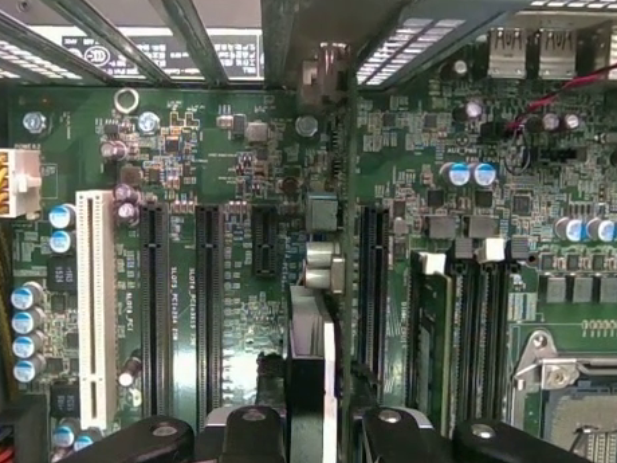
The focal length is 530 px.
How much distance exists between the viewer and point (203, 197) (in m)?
0.196

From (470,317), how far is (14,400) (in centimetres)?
17.6

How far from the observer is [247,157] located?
196mm

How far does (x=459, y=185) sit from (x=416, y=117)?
3.1cm

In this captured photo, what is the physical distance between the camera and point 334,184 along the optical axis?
0.654 feet

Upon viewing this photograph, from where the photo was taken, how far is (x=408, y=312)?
0.676 feet

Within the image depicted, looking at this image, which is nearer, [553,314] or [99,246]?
[99,246]

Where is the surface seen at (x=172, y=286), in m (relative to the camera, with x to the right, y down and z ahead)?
(-0.051, 0.021, 0.198)

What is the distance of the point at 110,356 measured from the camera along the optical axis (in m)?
0.193

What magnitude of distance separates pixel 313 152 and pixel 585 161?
0.345 feet

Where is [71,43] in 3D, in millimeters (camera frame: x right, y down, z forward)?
(-60, -48, 130)

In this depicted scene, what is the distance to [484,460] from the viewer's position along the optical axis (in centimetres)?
9.7

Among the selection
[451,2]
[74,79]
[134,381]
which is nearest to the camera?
[451,2]

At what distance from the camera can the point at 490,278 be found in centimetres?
20.5

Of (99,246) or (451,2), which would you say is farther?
(99,246)

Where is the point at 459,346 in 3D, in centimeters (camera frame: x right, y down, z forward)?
(5.8, 4.5, 20.9)

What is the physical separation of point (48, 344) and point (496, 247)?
0.168 metres

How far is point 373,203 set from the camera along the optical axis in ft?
0.660

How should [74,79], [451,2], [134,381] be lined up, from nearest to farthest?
[451,2] → [74,79] → [134,381]

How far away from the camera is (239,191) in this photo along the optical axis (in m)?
0.197

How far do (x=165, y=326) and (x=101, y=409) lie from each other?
0.120 feet

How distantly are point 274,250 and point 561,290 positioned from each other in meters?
0.113
